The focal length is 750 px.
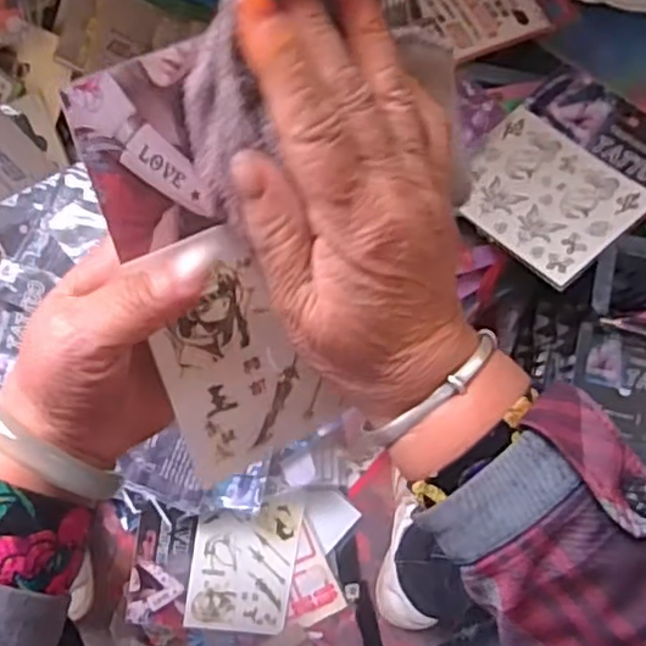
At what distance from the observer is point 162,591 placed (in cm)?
72.9

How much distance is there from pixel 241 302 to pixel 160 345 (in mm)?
38

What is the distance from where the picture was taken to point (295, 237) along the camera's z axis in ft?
0.885

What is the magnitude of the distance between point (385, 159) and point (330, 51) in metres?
0.038

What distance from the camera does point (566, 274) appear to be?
0.682 meters

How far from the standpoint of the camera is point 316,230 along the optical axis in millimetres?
270

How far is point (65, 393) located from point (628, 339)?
0.693 meters

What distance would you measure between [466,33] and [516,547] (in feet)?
2.011

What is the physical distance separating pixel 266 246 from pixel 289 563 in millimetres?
582

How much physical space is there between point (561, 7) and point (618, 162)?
0.193 metres

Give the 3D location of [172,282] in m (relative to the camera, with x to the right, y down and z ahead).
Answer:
(-0.054, -0.012, 0.268)

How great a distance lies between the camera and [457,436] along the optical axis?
0.973 feet

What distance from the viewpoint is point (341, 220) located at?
26.4 centimetres

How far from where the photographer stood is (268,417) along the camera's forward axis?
333mm

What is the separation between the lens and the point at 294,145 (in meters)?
0.258

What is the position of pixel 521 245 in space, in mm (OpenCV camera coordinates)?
(169, -59, 705)

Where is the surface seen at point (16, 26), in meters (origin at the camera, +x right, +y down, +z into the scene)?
(-0.297, -0.275, 0.760)

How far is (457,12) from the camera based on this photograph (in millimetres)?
804
